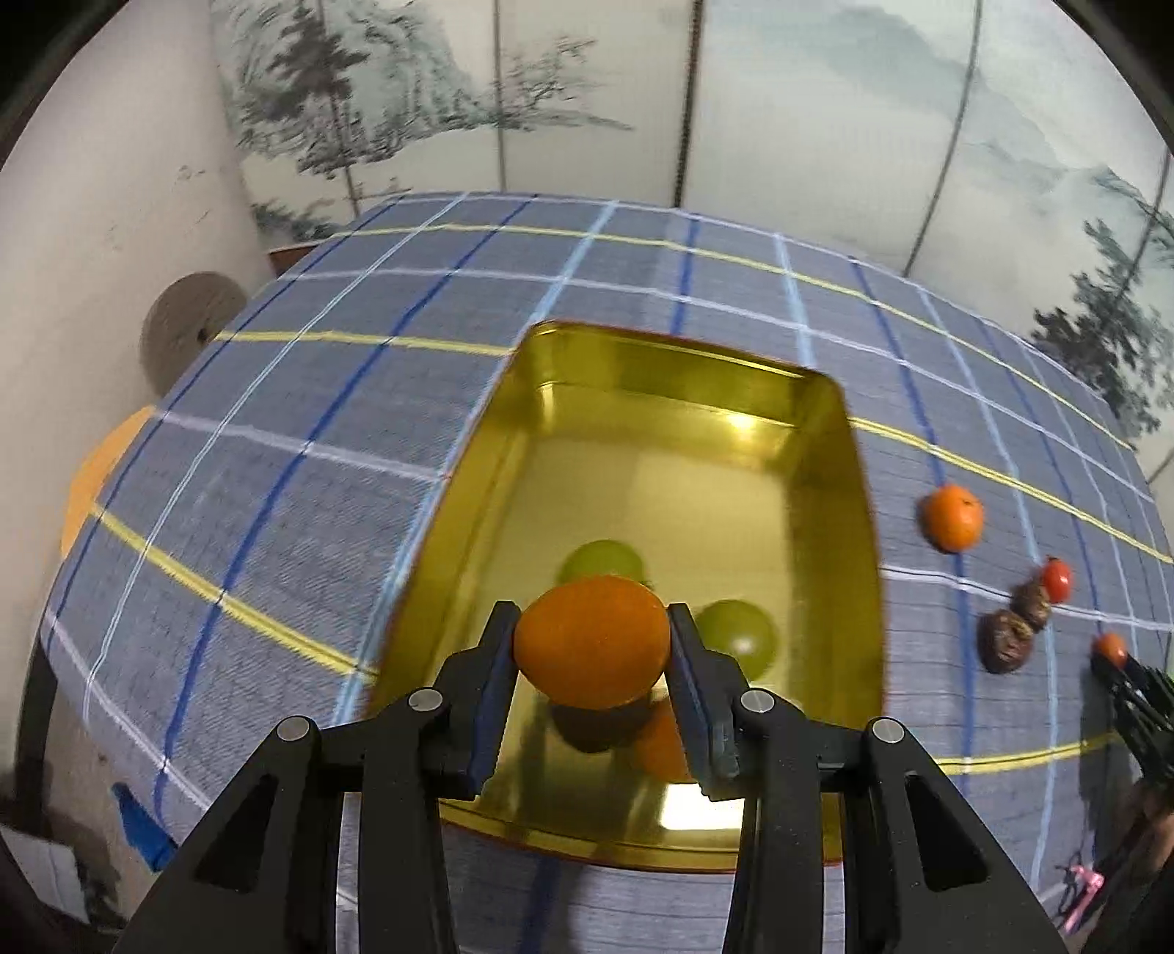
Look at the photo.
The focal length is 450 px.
open gripper how much for the orange oval fruit at column 593, row 641? Answer: 36 mm
